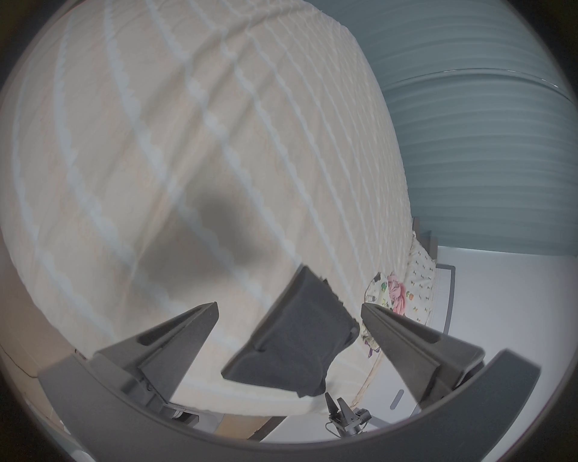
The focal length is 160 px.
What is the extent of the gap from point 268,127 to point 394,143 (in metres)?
0.935

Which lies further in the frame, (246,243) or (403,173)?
(403,173)

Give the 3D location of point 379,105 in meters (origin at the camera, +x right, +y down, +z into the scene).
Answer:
(0.454, -0.631, 0.578)

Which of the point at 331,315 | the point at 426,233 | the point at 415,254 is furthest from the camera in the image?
the point at 426,233

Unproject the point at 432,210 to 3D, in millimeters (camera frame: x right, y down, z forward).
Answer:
(1445, -211, 1214)

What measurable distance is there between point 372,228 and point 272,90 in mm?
449

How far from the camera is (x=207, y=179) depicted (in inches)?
5.88

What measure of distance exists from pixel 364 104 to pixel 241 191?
583 millimetres

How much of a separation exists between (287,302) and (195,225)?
15.7cm

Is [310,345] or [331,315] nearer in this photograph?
[310,345]

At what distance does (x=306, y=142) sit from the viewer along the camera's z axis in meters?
0.243

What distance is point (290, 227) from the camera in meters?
0.231

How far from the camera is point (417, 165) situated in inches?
41.74

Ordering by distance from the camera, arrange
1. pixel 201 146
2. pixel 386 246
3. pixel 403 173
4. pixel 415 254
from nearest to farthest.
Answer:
pixel 201 146, pixel 386 246, pixel 403 173, pixel 415 254

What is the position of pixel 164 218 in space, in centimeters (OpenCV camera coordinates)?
(-11.7, -1.2, 12.4)

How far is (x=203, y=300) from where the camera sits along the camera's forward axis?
0.495ft

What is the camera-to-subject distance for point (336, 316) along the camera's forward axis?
303mm

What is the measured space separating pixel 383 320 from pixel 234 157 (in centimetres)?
20.0

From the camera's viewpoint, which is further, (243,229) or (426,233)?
(426,233)

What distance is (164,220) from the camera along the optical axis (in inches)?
4.89

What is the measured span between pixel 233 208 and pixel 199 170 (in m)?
0.056

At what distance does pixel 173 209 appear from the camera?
0.424ft

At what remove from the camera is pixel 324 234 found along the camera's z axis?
0.941 feet
